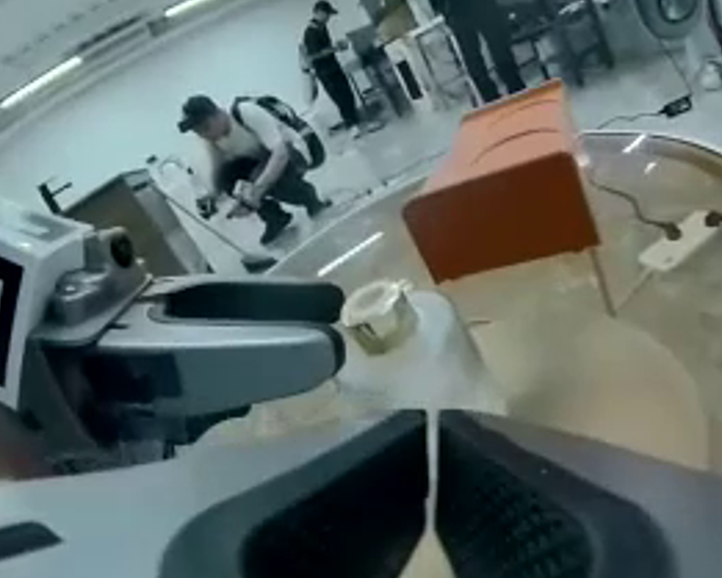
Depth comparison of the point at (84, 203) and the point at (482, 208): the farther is the point at (84, 203).
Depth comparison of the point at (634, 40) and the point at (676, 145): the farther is the point at (634, 40).
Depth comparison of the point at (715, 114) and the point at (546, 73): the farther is the point at (546, 73).
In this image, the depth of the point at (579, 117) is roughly 179cm.
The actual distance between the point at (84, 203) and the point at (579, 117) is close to 228cm.
